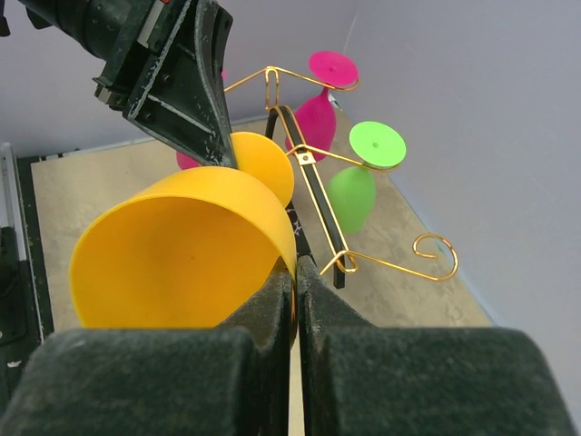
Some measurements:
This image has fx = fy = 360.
Question: Guess how far the surface at column 331, row 158 is from the lens. Report lengths in mm.
Answer: From the look of it, the surface at column 331, row 158 is 833 mm from the camera.

Question: Judge whether the surface at column 464, row 173 lies more than 400 mm away from the camera. Write 1 for yes and 0 for no.
Answer: 1

Question: Along the viewing direction, how far away is the surface at column 144, row 211? Report lengths in mm.
Answer: Along the camera's viewing axis, the surface at column 144, row 211 is 148 mm out.

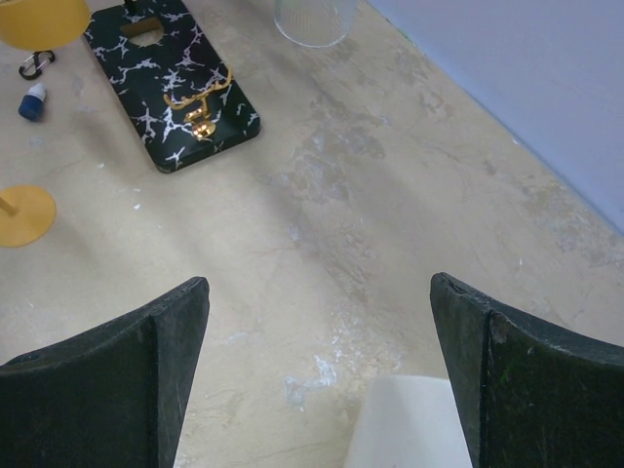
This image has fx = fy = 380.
Question: Guess how far the surface at column 65, row 403 is from the lens. Report lengths in mm.
Answer: From the look of it, the surface at column 65, row 403 is 67 mm from the camera.

Question: Judge whether the surface at column 158, row 26 lies more than 1000 mm away from the camera. Write 1 for yes and 0 for no.
Answer: 0

Question: Along the viewing direction, how far away is the surface at column 577, row 405? Report lengths in mm.
Answer: Along the camera's viewing axis, the surface at column 577, row 405 is 64 mm out.

